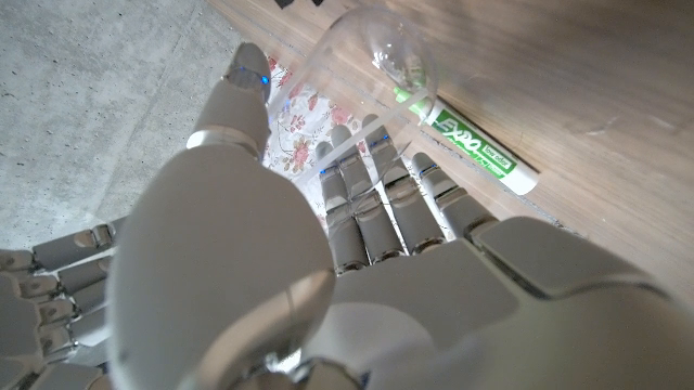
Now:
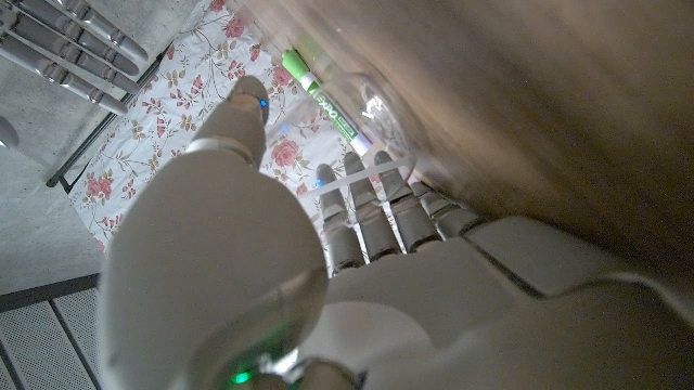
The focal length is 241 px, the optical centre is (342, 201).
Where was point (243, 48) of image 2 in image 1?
[299, 98]
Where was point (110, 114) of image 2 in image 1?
hidden
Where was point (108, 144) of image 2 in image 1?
hidden
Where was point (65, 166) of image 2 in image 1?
hidden
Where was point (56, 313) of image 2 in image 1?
hidden
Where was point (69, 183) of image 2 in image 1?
hidden
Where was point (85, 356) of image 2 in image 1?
out of view
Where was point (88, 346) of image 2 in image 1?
out of view
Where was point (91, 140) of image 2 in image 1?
hidden
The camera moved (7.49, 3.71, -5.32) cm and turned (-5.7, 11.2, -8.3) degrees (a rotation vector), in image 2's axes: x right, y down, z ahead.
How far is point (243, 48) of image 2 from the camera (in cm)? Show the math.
Same point in image 1: (299, 98)
Lens distortion: small, but non-square pixels can throw off triangulation
Depth: about 69.5 cm
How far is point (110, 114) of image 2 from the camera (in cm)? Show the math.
Same point in image 1: hidden, so can't triangulate
Depth: about 82.8 cm
